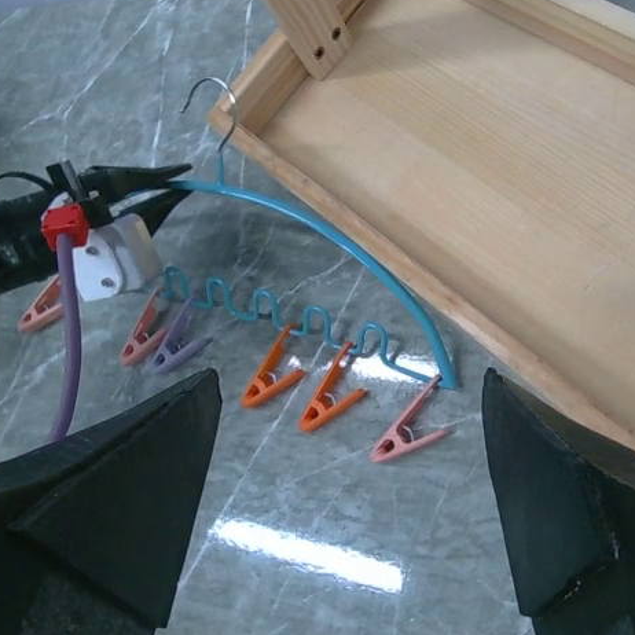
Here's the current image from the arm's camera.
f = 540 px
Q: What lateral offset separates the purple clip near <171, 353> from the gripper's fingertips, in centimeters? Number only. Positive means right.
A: -17.2
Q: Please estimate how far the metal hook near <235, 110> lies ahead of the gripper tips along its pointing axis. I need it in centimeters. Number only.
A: 35.1
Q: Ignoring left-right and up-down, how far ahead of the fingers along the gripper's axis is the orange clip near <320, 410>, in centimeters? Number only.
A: 13.1
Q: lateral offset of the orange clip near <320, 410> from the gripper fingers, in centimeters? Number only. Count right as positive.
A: -3.1
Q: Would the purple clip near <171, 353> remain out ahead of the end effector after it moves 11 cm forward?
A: Yes
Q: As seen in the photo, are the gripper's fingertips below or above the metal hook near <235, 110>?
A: Below
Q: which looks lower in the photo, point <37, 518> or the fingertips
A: Point <37, 518>
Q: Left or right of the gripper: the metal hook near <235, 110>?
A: left
